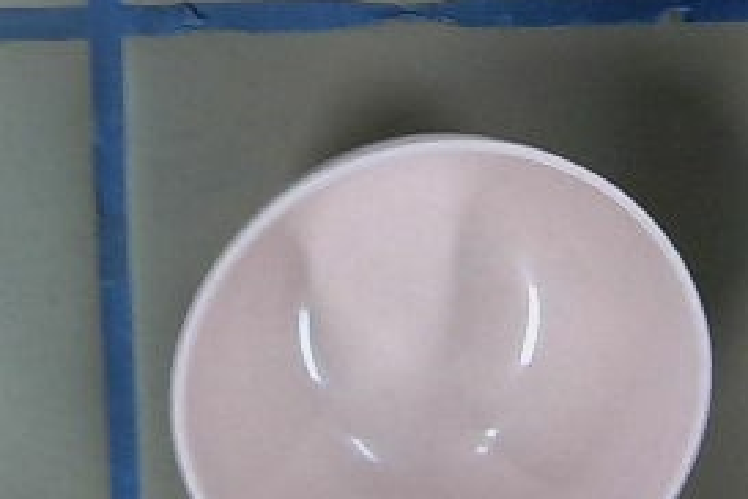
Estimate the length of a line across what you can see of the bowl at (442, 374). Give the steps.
Real span ≈ 14.5 cm
Opposite edges: (173, 387), (708, 387)
Apparent span = 708 - 173 = 535 px
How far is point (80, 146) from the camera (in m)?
0.37
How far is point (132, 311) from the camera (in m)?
0.38
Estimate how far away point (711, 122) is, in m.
0.39
